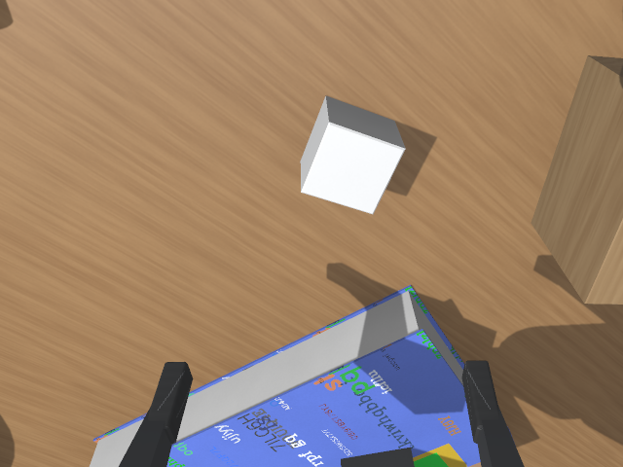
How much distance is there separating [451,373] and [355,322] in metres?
0.04

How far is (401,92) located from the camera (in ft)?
0.56

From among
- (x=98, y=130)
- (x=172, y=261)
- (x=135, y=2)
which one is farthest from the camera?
(x=172, y=261)

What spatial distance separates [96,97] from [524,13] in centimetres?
13.3

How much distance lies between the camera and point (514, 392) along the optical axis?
254 mm

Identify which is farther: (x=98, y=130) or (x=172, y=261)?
(x=172, y=261)

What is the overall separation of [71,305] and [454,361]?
0.16m

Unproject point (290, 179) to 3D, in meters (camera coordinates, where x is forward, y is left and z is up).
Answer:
(0.186, 0.007, 0.019)

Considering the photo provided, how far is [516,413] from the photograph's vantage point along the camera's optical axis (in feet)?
0.86

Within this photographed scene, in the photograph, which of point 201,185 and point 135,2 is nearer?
point 135,2

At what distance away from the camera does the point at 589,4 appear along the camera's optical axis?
0.15 metres

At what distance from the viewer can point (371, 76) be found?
166mm

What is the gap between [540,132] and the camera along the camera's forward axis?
17.7 centimetres

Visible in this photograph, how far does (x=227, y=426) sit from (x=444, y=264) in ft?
0.36

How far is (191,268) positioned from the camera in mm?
207

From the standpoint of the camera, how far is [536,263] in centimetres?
20.9

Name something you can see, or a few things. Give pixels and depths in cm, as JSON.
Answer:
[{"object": "block", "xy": [350, 156], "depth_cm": 15.6}, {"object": "book", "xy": [329, 399], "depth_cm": 21.2}]

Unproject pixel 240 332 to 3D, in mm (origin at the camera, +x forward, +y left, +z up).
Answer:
(226, 29, -42)
